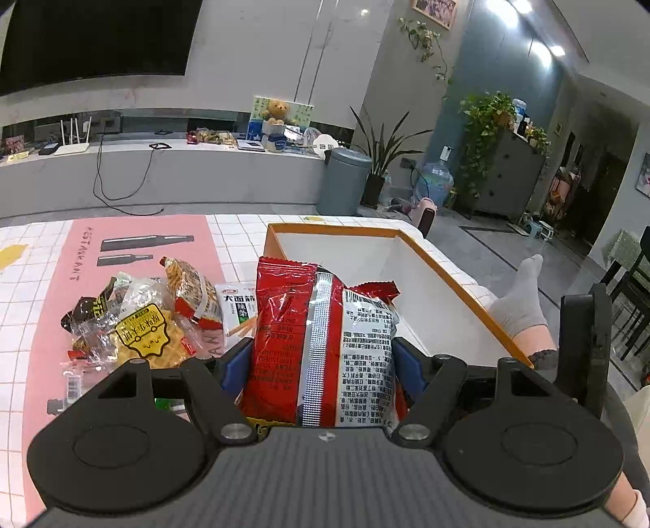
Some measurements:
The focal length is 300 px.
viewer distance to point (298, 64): 1.5 m
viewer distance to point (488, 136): 2.1 m
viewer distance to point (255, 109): 1.5 m
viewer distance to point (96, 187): 1.1 m
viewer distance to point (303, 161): 1.6 m
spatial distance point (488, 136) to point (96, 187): 2.8 m
